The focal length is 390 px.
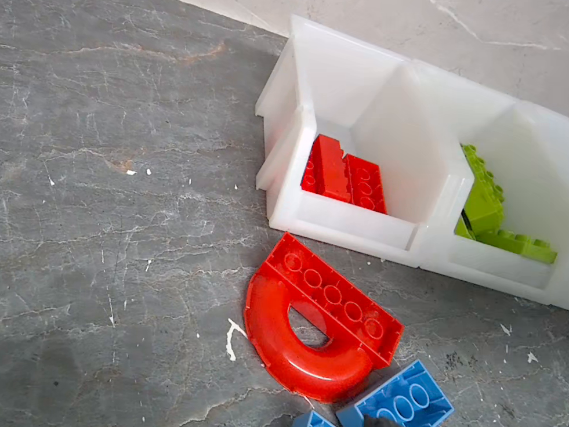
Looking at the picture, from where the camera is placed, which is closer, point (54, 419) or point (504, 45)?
point (54, 419)

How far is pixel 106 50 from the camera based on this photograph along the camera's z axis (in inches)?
13.57

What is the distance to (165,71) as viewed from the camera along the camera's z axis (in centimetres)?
36.6

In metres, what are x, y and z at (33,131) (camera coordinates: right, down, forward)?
(-0.185, -0.059, 0.256)

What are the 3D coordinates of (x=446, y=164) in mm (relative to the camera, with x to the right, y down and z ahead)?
(107, -31, 317)

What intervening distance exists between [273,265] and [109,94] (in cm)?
19.5

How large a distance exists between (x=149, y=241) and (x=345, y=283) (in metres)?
0.137

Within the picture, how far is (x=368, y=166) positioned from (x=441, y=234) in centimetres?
8.1

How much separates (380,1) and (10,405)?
1.840ft

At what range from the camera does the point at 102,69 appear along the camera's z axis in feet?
1.074

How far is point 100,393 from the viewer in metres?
0.187

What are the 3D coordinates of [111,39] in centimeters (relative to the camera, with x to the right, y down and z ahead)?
(-16.8, -15.9, 35.7)

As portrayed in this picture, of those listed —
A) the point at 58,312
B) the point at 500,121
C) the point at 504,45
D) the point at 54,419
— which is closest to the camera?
the point at 54,419

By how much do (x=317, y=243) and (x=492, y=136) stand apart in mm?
228

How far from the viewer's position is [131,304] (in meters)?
0.223

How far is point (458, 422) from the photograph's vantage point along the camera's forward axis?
0.970ft

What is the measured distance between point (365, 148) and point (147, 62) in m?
0.223

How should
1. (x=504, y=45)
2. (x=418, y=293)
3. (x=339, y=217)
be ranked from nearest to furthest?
(x=339, y=217) → (x=418, y=293) → (x=504, y=45)

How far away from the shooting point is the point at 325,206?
0.291 meters

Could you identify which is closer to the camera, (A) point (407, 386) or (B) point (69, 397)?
(B) point (69, 397)

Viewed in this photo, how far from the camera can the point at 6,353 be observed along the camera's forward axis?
0.172 metres

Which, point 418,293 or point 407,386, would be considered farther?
point 418,293

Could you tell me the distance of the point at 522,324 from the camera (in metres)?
0.388
